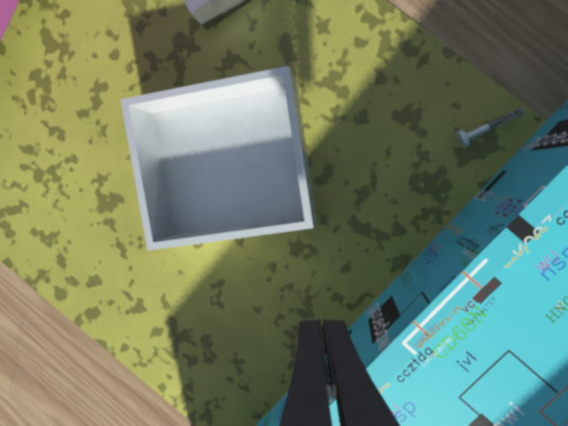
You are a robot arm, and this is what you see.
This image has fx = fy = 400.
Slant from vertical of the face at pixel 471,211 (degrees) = 0
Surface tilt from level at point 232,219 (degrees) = 0
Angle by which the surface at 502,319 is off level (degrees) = 0
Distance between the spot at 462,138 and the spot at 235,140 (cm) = 9.2
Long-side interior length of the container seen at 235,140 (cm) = 6.2
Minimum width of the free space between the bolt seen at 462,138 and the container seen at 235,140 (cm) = 6.0
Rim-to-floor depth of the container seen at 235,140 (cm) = 2.0
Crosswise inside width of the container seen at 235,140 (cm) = 5.5
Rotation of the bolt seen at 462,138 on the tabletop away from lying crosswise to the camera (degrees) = 26
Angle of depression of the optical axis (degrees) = 80
